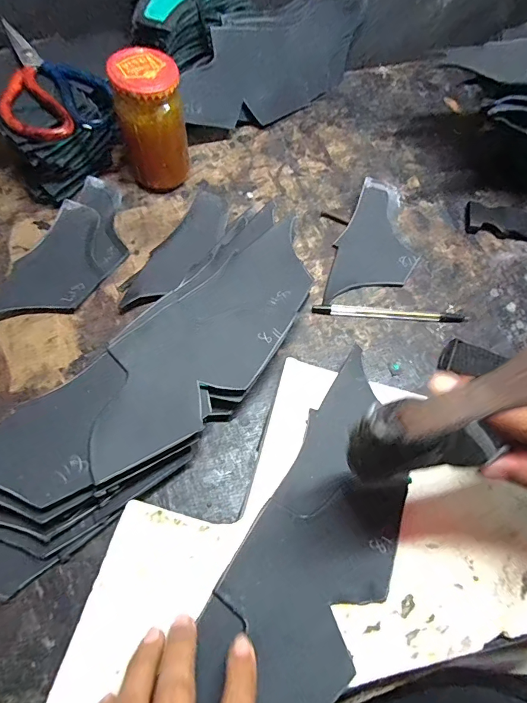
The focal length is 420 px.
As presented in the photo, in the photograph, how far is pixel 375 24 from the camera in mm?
557

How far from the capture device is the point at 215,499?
12.21 inches

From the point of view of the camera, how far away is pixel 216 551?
0.272 m

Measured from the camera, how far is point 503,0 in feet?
1.856

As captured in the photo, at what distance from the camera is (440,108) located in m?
0.534

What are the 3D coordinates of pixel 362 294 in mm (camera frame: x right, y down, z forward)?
(94, -55, 399)

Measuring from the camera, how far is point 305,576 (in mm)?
264

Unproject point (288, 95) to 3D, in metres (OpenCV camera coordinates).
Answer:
(0.030, -0.312, 0.509)

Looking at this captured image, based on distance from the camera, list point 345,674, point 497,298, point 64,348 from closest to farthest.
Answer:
point 345,674 < point 64,348 < point 497,298

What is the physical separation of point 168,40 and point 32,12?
0.569 ft

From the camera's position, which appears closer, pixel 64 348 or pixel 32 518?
pixel 32 518

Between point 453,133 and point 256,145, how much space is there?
0.241 metres

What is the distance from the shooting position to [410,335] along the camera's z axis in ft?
1.253

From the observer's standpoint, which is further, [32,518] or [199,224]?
[199,224]

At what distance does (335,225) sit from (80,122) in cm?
26.2

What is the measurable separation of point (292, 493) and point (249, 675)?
0.336ft

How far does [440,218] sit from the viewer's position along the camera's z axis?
44.9 cm

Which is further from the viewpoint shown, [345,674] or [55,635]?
[55,635]

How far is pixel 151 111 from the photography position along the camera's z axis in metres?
0.368

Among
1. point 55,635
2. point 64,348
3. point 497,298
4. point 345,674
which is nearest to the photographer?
point 345,674

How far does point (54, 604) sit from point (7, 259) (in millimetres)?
303

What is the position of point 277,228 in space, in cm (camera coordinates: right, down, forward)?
(1.3, -11.4, 38.7)

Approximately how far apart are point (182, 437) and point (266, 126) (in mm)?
397
